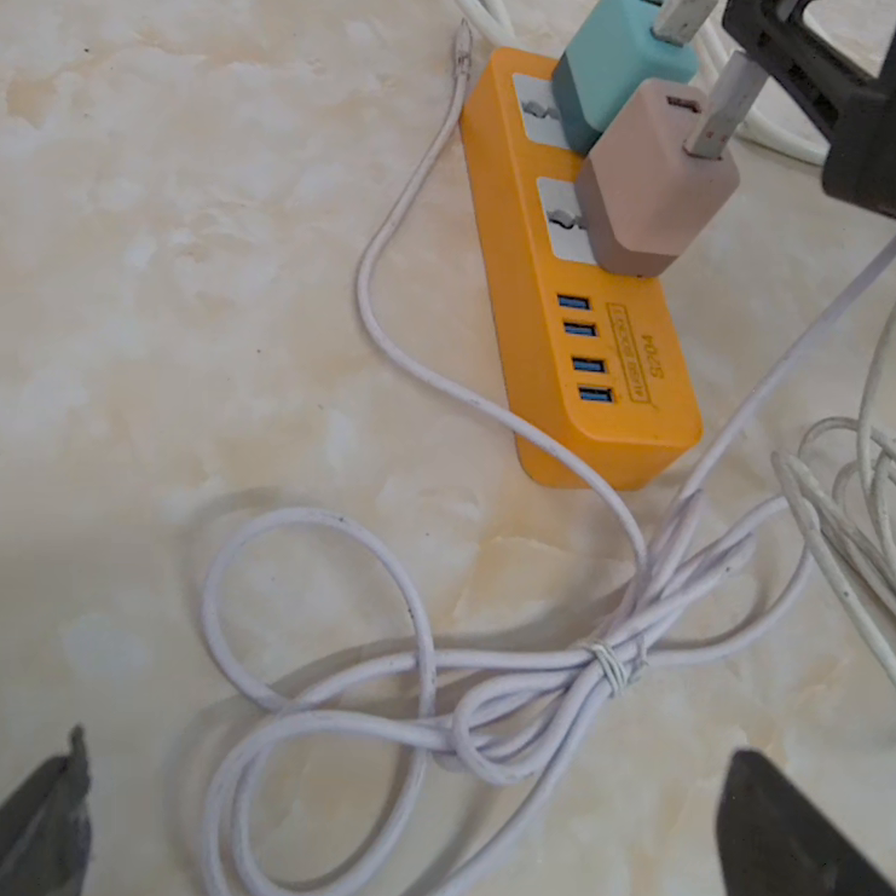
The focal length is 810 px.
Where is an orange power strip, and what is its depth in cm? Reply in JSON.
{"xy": [594, 368], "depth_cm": 24.5}
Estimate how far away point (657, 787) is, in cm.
21.9
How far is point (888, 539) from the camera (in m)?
0.281
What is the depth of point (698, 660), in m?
0.242
